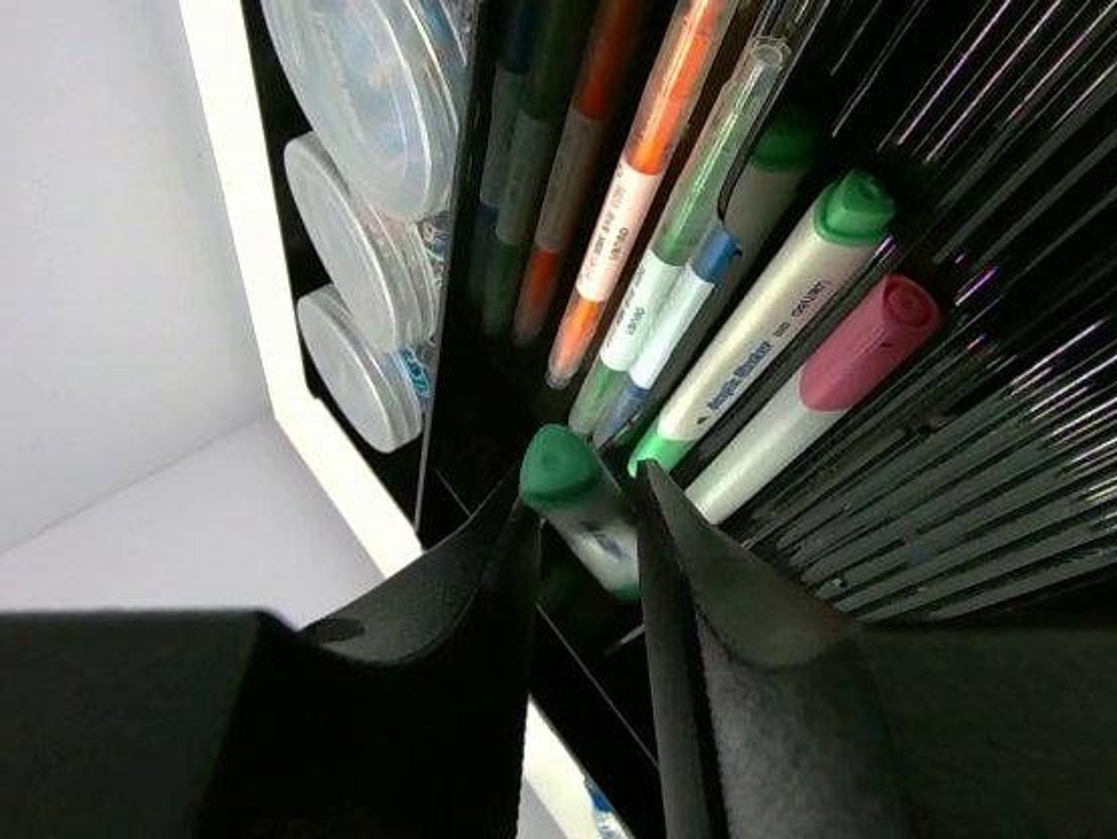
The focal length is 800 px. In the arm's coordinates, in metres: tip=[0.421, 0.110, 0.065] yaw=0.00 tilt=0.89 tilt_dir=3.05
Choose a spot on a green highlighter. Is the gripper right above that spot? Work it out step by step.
Green highlighter: pixel (569, 487)
Going straight down, the gripper lands at: (736, 366)
Gap right in the picture ≈ 0.012 m (as if seen from straight overhead; perspective puts the point's pixel left of the landing spot)
Gap up in the picture ≈ 0.017 m (as if seen from straight overhead; perspective puts the point's pixel below the landing spot)
Picture right, in the arm's axes = (cos(yaw), sin(yaw)) = (cos(0.00), sin(0.00)) = (1.000, 0.000)
Picture up, in the arm's axes = (-sin(yaw), cos(yaw)) = (0.000, 1.000)
Move = gap right × picture right + gap up × picture up = 0.012 × (1.000, 0.000) + 0.017 × (0.000, 1.000) = (0.012, 0.017) m
New position = tip + move = (0.421, 0.110) + (0.012, 0.017) = (0.433, 0.127) m
Distance to move = √(0.012² + 0.017²) = 0.021 m
Lined up (within 0.02 m)? 0.021 ≥ 0.02, so no
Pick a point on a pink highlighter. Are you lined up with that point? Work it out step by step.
Pink highlighter: pixel (896, 315)
Going straight down, the gripper lands at: (736, 366)
Gap right in the picture ≈ 0.028 m
Gap up in the picture ≈ 0.032 m
Picture right, in the arm's axes = (cos(yaw), sin(yaw)) = (cos(0.00), sin(0.00)) = (1.000, 0.000)
Picture up, in the arm's axes = (-sin(yaw), cos(yaw)) = (0.000, 1.000)
Move = gap right × picture right + gap up × picture up = 0.028 × (1.000, 0.000) + 0.032 × (0.000, 1.000) = (0.028, 0.032) m
New position = tip + move = (0.421, 0.110) + (0.028, 0.032) = (0.449, 0.142) m
Distance to move = √(0.028² + 0.032²) = 0.043 m
Lined up (within 0.02 m)? 0.043 ≥ 0.02, so no
